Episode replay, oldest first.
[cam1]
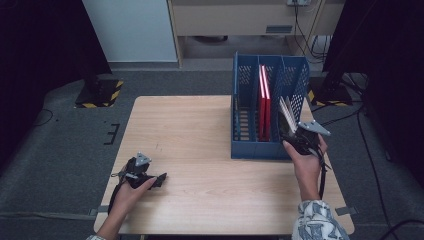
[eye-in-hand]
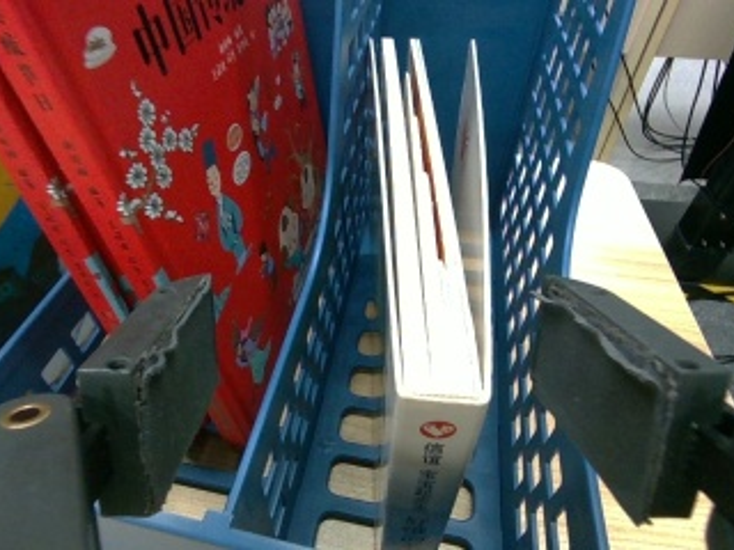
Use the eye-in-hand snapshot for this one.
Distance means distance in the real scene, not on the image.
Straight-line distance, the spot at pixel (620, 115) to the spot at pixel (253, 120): 147 centimetres.
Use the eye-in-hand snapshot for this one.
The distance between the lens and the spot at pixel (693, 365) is 7 centimetres.
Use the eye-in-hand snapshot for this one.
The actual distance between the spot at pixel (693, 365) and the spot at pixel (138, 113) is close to 13 centimetres.
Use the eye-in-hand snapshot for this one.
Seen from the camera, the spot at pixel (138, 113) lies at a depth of 12 centimetres.
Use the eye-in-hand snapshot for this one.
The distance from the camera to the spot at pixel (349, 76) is 18 centimetres.
